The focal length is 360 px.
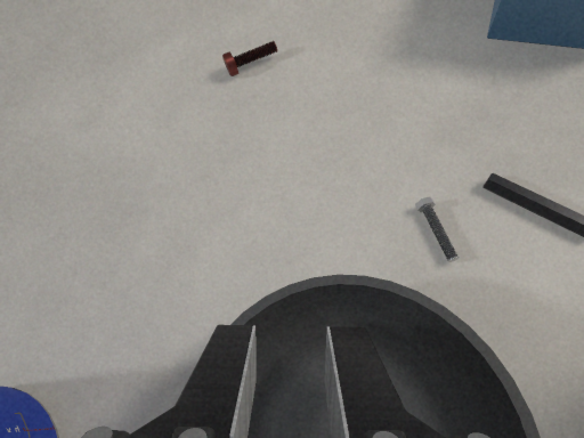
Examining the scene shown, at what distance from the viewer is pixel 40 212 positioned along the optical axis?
0.528 feet

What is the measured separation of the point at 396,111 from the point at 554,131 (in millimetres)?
64

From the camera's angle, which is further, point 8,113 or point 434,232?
point 8,113

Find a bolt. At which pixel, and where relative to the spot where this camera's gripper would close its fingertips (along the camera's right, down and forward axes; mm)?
(437,227), offset (52, -34, 30)

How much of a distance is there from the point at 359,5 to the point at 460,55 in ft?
0.218

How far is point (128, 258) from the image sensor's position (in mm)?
144

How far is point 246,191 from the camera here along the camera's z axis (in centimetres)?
15.2

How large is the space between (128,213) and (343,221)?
9.3cm

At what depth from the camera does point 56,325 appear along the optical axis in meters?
0.134

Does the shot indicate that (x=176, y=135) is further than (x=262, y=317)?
Yes

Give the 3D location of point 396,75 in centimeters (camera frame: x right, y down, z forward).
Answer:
(5.0, -6.9, 17.1)

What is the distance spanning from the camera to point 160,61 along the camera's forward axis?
20.1 cm

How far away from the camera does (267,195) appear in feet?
0.489

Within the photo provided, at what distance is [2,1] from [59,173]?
18.9cm

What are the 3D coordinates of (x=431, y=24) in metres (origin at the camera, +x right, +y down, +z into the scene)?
(0.073, -0.101, 0.185)

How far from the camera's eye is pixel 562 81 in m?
0.157

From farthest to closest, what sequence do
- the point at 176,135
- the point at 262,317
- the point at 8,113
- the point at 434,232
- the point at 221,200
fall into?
the point at 8,113
the point at 176,135
the point at 221,200
the point at 434,232
the point at 262,317

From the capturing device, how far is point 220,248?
0.140m
